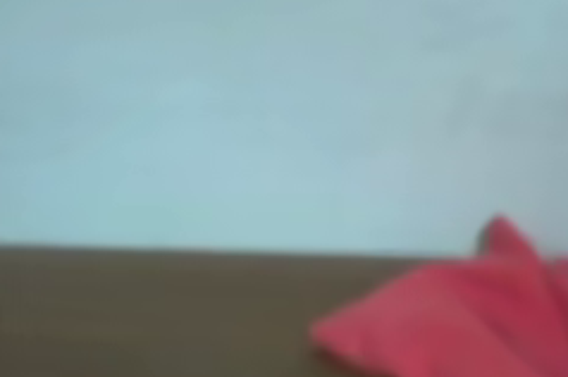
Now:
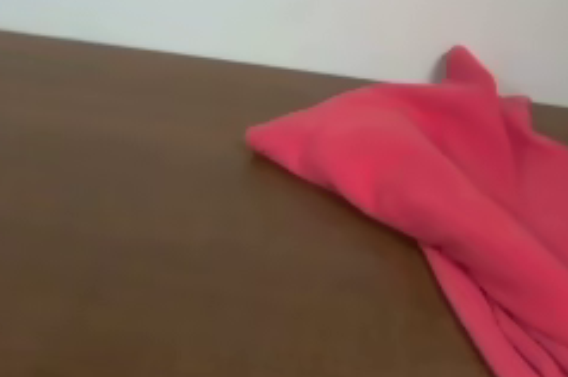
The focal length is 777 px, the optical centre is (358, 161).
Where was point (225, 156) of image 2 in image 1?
[293, 355]
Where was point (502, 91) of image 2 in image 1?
[545, 256]
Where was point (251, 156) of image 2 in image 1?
[317, 352]
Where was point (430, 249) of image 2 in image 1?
out of view
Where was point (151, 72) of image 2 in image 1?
[216, 273]
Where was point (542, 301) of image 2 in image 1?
out of view
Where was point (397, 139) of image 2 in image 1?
[450, 324]
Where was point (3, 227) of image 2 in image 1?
out of view
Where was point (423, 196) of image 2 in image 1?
out of view
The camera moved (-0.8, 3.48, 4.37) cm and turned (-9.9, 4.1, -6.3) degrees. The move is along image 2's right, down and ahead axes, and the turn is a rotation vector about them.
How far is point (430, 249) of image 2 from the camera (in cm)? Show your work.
Match in image 1: out of view, so can't triangulate
Estimated depth ≈ 42.9 cm
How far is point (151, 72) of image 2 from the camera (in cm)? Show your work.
Match in image 1: (216, 273)
Lens distortion: small
With the camera's turn undone = (216, 273) rotated by (9.9, -4.1, 6.3) degrees = (155, 119)
Shift in y = 119 - 72 = 47 px
Pixels from centre = 119 - 161 = -42 px
Depth = (focal length * move down - pixels from centre * move ahead) / shift = (777 * 3.48 - (-42) * 4.37) / 47 = (2703.96 - (-183.54)) / 47 = 2887.5 / 47 = 61.4 cm
